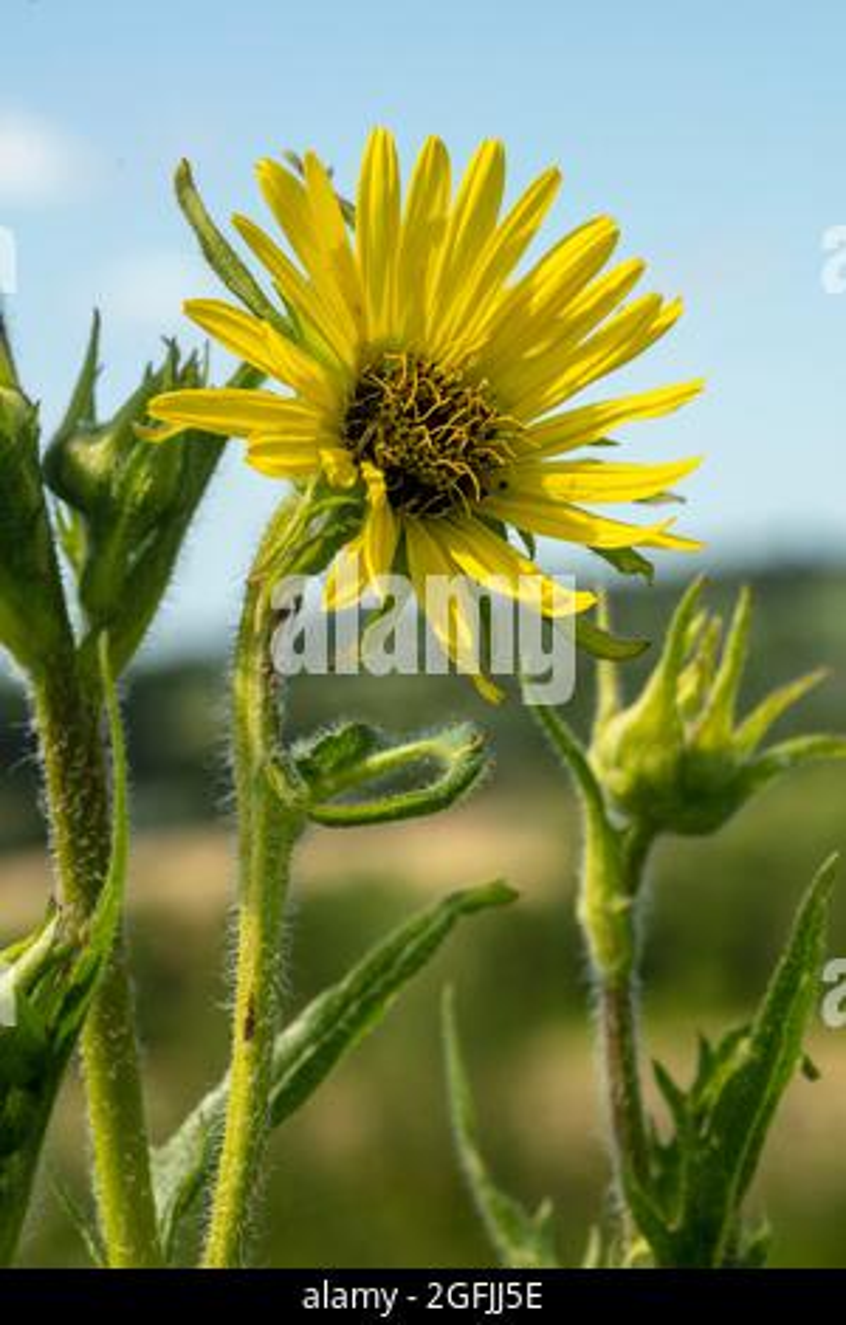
Question: does the green leaf at [314, 1047] exceed 85 cm in distance from the camera
Answer: No

Question: Estimate the distance between the camera and the yellow flower at [438, 373]. (in cm) Round it.
Answer: ~44 cm

Question: need distance the unopened flower bud at [125, 497] to the green leaf at [314, 1047]
(in cm) Round it.
Answer: ~8 cm

Question: Can you estimate how far point [260, 802] is from the yellow flower at [438, 373], in cm? Round it.
Answer: ~7 cm

Question: how far away is the flower disc florets at [427, 432] from the camera in this shot
(in cm) Round it.
Answer: ~44 cm

Question: what is distance of the unopened flower bud at [125, 497] to the camera
(in cm) Round it.
Answer: ~43 cm

